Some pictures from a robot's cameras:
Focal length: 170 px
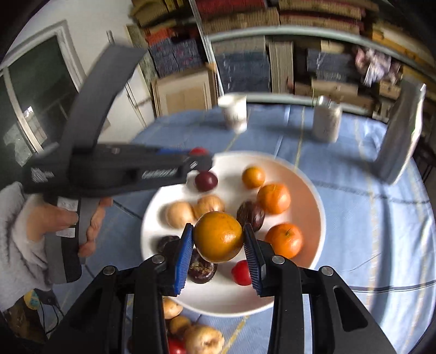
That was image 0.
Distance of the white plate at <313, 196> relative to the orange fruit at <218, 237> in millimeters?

I get 161 mm.

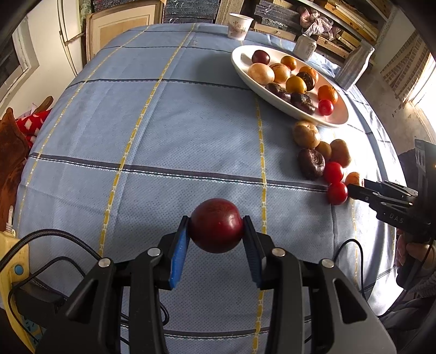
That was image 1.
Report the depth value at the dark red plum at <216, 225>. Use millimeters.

I'd say 102 mm.

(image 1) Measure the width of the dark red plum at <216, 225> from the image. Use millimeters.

37 mm or so.

